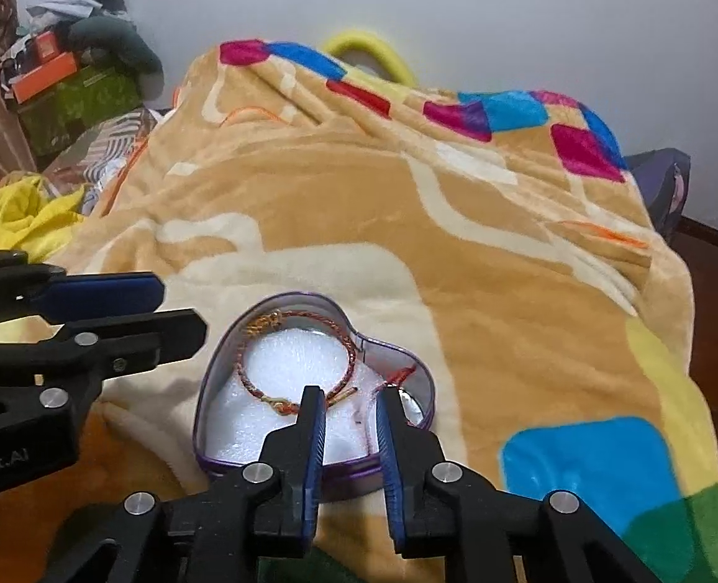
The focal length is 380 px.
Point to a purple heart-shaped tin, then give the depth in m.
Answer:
[248,428], 0.145 m

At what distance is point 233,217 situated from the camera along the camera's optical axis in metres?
0.27

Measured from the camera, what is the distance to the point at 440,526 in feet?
0.22

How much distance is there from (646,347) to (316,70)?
23.43 inches

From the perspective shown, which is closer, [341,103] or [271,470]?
[271,470]

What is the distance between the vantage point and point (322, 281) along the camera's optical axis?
0.23 metres

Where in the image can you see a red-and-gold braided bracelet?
(250, 385)

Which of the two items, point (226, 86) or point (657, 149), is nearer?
point (226, 86)

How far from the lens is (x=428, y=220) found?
254 millimetres

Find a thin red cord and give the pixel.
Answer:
(400, 373)

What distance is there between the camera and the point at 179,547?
2.28 inches

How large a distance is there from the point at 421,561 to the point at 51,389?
0.14 m

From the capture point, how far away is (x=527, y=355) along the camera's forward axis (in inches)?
7.60

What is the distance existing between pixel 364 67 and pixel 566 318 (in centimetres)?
126.9

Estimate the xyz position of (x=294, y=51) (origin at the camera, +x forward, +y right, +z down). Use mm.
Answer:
(586, -111, -434)

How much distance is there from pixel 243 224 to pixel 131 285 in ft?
0.44

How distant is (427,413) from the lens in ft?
0.47

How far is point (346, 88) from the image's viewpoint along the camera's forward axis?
1.801 feet

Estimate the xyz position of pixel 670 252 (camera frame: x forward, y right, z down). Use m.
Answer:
(0.341, 0.369, -0.050)

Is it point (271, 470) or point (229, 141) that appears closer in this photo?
point (271, 470)
